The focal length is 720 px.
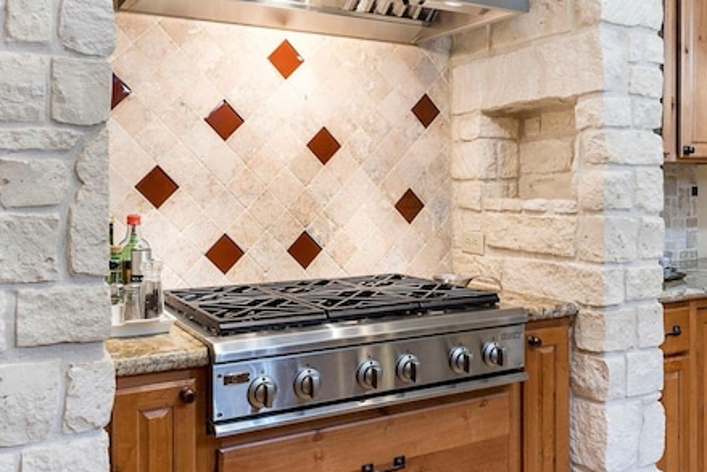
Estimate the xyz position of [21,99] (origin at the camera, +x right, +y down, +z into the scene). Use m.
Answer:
(-0.65, -0.27, 1.41)

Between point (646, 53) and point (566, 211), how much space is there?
567mm

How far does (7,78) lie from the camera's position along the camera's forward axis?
55.0 inches

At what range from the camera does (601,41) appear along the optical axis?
218 centimetres

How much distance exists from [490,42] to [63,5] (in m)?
1.65

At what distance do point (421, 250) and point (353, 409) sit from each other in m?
1.06

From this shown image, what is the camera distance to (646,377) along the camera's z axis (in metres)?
2.37

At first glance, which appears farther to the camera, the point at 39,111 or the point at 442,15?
the point at 442,15

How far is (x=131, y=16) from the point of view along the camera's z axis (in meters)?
2.22

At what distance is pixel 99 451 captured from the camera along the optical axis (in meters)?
1.53

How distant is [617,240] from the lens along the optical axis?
88.5 inches

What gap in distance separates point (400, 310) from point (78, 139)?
3.27 feet

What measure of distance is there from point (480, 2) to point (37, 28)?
140 centimetres

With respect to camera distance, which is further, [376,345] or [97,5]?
[376,345]

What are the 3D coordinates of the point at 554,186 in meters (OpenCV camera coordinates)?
(0.72, -0.18, 2.58)

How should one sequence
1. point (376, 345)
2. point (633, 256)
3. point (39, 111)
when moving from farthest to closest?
point (633, 256) → point (376, 345) → point (39, 111)

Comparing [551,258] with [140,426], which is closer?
[140,426]

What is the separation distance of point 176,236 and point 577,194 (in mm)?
1297

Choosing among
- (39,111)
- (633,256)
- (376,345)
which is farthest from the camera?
(633,256)

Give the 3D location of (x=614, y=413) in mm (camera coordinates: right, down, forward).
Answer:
(821, 556, 2288)

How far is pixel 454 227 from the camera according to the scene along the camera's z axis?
9.45 ft

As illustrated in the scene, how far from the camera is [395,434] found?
198 cm

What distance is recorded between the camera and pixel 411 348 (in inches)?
77.2
